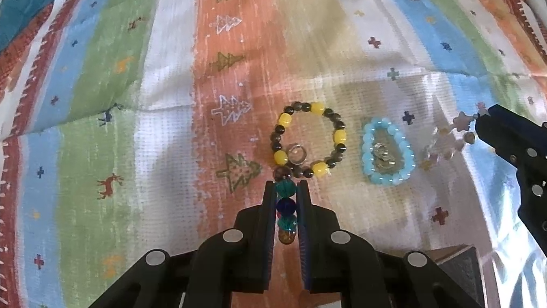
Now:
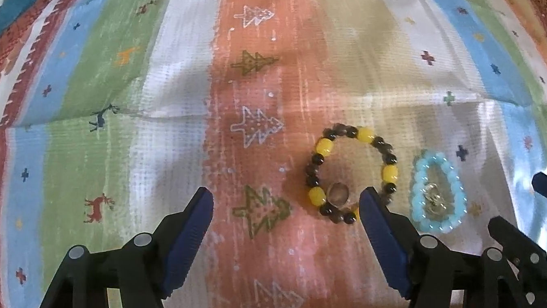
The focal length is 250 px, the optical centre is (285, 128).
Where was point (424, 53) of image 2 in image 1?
[371, 38]
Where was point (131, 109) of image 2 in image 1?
[132, 105]
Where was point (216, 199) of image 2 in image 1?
[203, 166]
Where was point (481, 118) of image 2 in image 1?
[427, 88]
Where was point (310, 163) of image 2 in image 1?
[274, 133]
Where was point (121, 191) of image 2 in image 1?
[128, 170]
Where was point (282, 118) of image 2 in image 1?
[251, 101]
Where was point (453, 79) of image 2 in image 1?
[398, 57]
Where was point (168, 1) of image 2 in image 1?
[153, 16]
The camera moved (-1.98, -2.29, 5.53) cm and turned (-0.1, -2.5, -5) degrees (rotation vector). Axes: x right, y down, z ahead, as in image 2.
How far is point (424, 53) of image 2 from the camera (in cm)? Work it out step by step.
Match in image 1: (371, 38)
Lens distortion: too large to triangulate
Depth: about 24.2 cm
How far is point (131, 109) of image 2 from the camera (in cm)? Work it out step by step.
Match in image 1: (132, 105)
Lens distortion: too large to triangulate
Depth: about 19.0 cm
